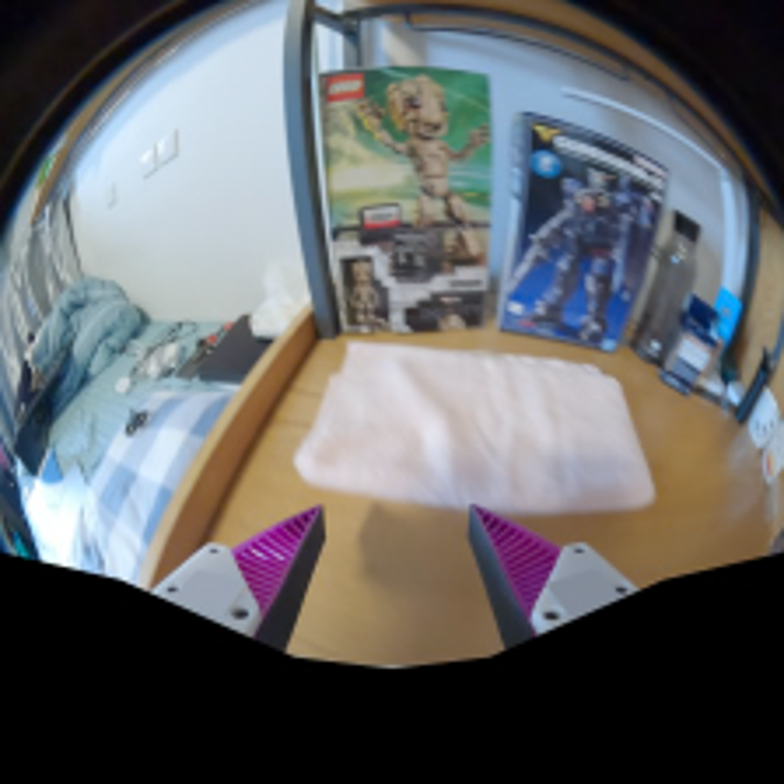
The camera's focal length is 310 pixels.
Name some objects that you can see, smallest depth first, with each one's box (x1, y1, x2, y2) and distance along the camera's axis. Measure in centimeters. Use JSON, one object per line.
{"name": "blue robot model box", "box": [497, 112, 668, 350], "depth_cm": 24.3}
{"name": "white folded towel", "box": [294, 343, 654, 514], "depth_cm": 29.1}
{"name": "white plastic bag", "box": [248, 262, 312, 340], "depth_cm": 57.3}

